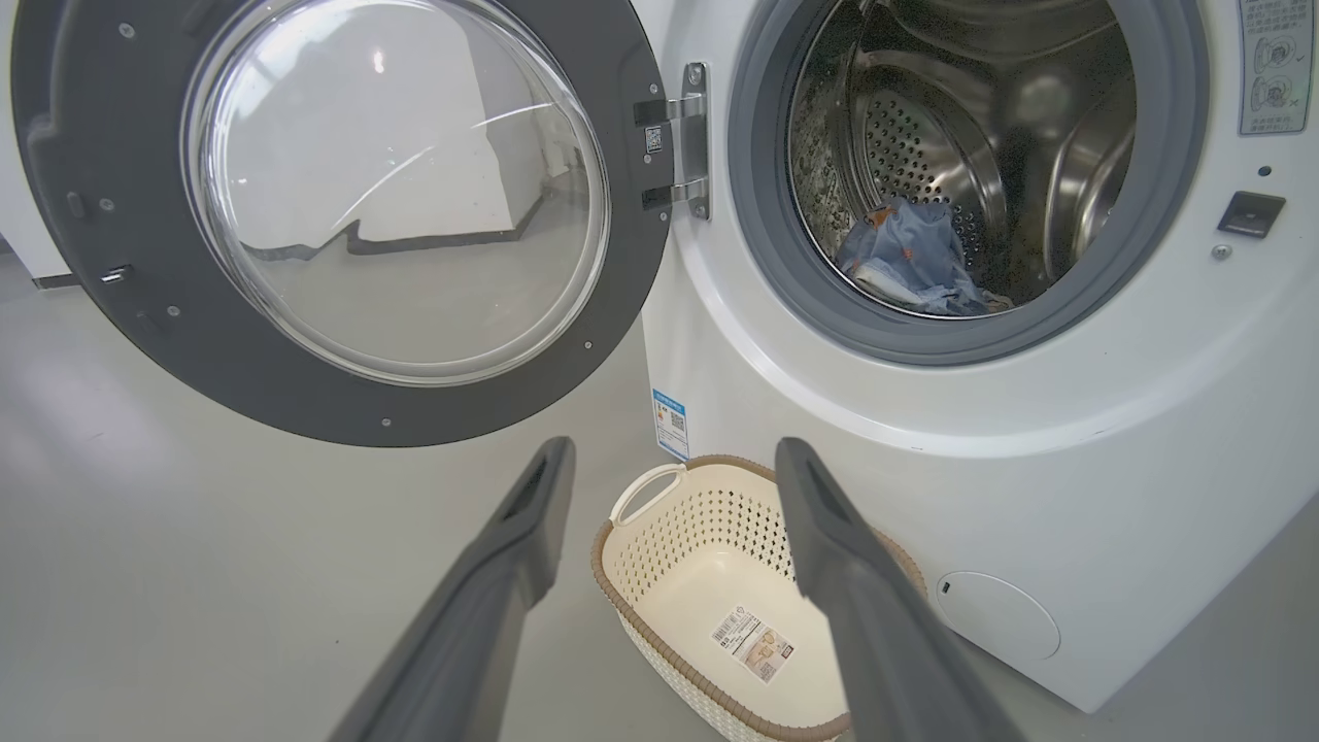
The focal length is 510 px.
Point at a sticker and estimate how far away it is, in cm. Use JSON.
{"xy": [744, 635], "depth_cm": 52.3}
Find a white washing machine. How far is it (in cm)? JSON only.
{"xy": [350, 189], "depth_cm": 33.9}
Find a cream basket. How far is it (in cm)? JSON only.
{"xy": [688, 558], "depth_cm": 59.9}
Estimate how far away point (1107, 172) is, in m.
0.498
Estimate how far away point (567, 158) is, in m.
0.395
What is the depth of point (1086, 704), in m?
0.407
